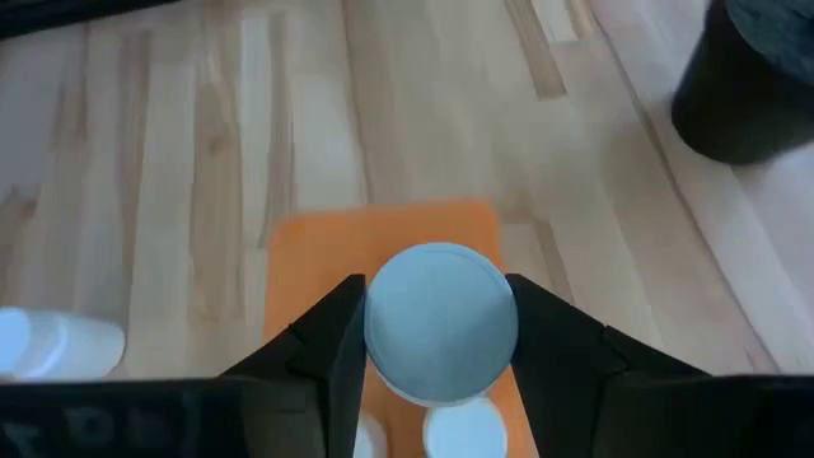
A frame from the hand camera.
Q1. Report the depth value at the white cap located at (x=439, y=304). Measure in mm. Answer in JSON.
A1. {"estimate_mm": 93}

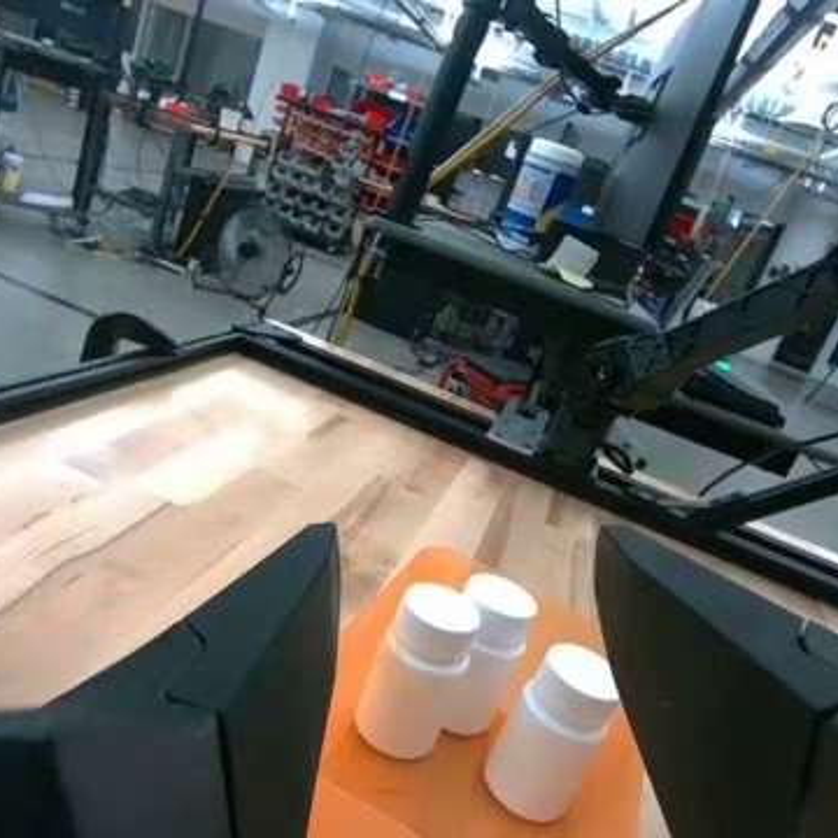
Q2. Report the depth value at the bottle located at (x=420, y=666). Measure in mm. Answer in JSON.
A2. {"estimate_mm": 322}

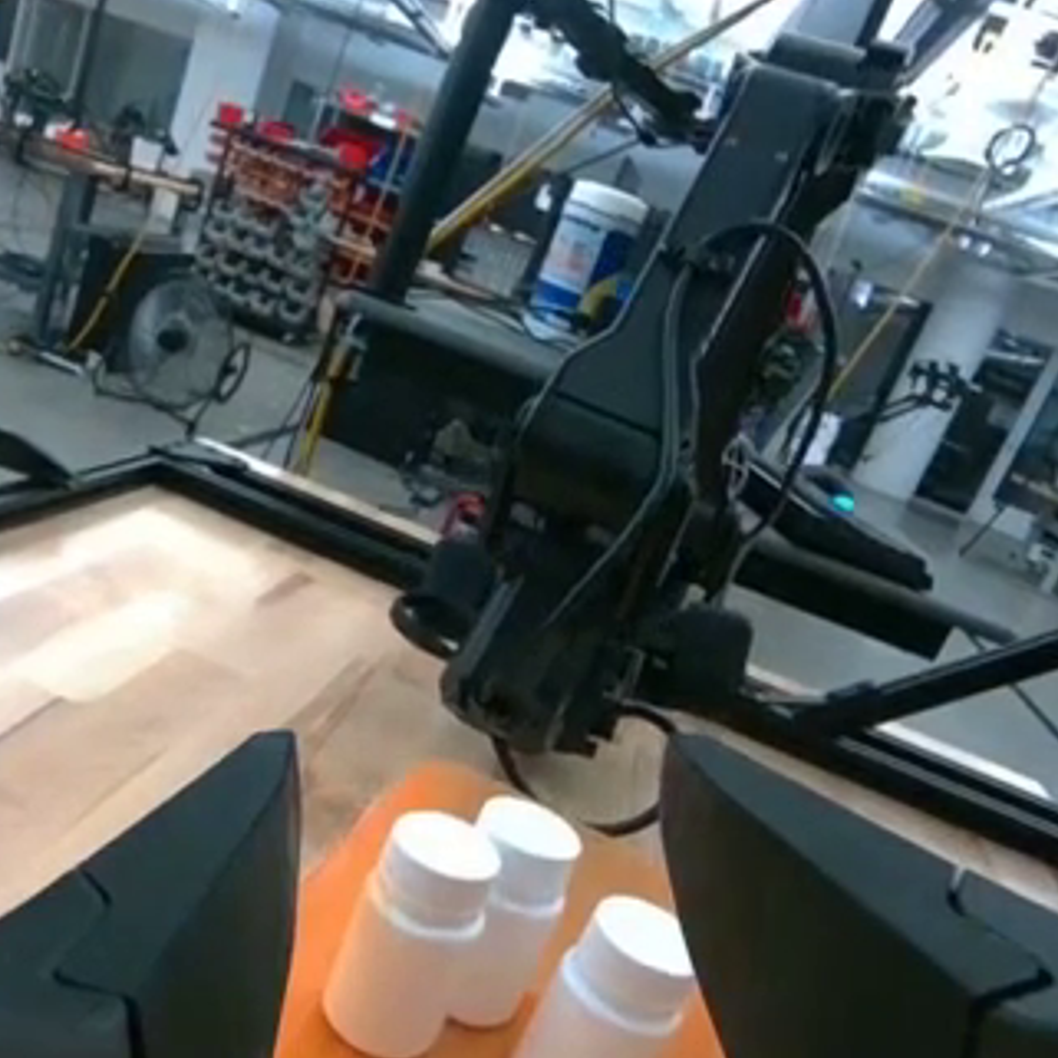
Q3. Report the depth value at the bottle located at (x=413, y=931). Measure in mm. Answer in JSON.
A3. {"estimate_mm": 322}

